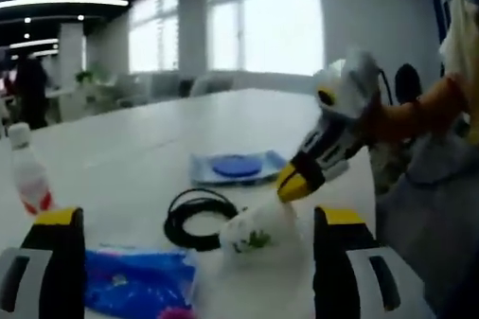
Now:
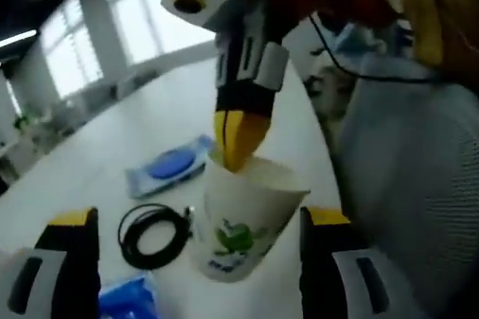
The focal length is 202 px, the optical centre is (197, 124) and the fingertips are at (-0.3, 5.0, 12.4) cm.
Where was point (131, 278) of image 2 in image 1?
[167, 251]
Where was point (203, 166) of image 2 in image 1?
[267, 178]
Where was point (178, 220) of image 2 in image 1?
[232, 215]
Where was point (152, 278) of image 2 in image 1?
[196, 256]
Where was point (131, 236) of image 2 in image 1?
[179, 213]
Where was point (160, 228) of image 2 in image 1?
[211, 217]
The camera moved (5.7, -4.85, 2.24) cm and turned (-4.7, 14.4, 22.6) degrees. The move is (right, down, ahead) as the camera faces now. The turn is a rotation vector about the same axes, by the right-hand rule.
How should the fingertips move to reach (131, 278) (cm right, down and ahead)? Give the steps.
Same point in image 1: (167, 251)
Lens distortion: too large to triangulate
Depth ≈ 19.9 cm
Right of the camera ≈ -8.8 cm
Down from the camera ≈ 20.6 cm
From the fingertips = (right, down, depth) - fingertips = (-8.8, 20.6, 19.9) - (-0.3, 5.0, 12.4) = (-8.5, 15.6, 7.5) cm
Would the fingertips close on that exact spot? no
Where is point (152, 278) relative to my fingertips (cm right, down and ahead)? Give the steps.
Same point in image 1: (196, 256)
Lens distortion: too large to triangulate
Depth ≈ 19.3 cm
Right of the camera ≈ -5.5 cm
Down from the camera ≈ 19.3 cm
From the fingertips = (right, down, depth) - fingertips = (-5.5, 19.3, 19.3) - (-0.3, 5.0, 12.4) = (-5.2, 14.3, 6.9) cm
Would the fingertips close on that exact spot? no
